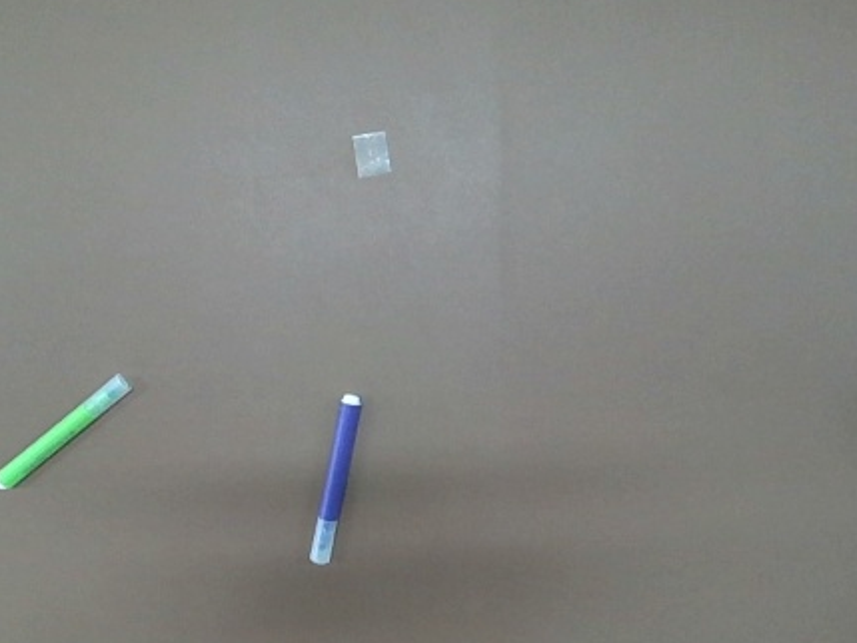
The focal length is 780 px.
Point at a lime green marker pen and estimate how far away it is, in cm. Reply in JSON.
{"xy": [54, 440], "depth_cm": 59.2}
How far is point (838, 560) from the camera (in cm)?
58.2
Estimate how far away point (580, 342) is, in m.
0.568
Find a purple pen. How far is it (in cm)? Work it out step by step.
Location: (346, 424)
Endpoints: (319, 564), (353, 396)
Size in pixels = √((353 − 319)² + (564 − 396)²) = 171 px
Physical size ≈ 13.4 cm
Distance from the camera = focal length × physical size ÷ size in pixels = 780 × 13.4 ÷ 171 = 61.1 cm
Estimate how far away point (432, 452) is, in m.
0.586
